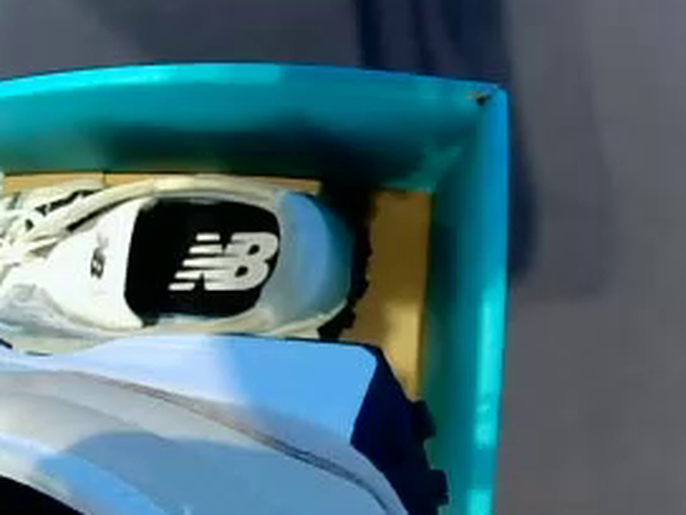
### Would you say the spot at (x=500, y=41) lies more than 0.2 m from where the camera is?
Yes

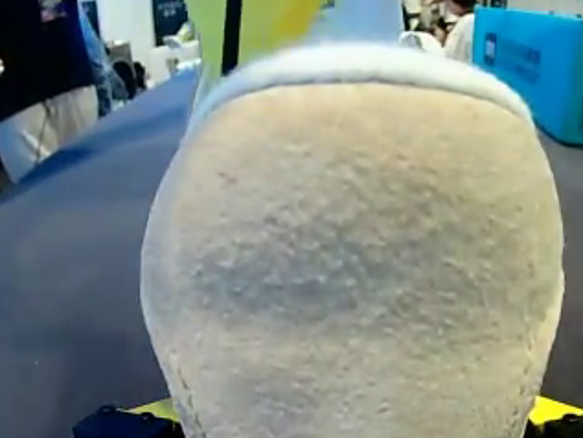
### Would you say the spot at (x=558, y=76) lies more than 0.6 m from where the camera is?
No

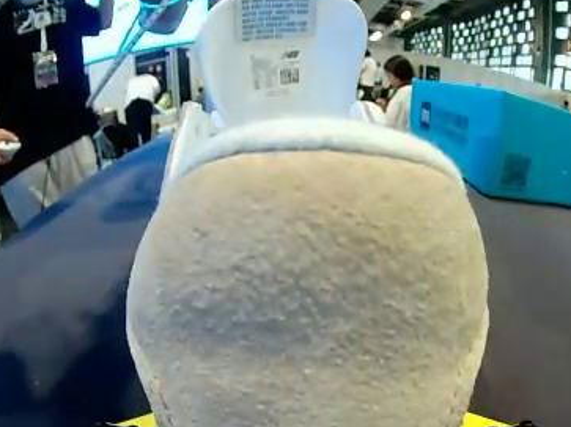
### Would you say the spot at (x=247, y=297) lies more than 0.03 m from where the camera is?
Yes

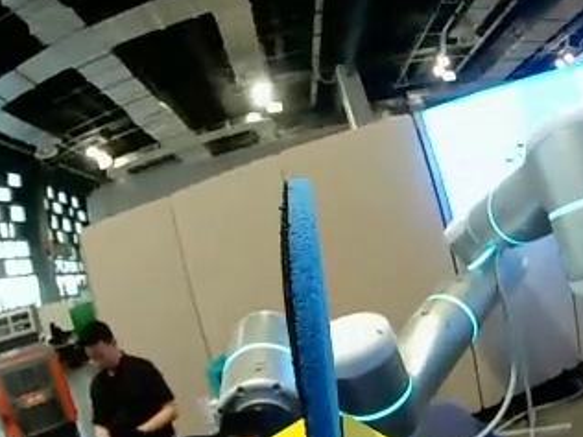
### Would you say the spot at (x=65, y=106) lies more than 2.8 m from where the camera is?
Yes

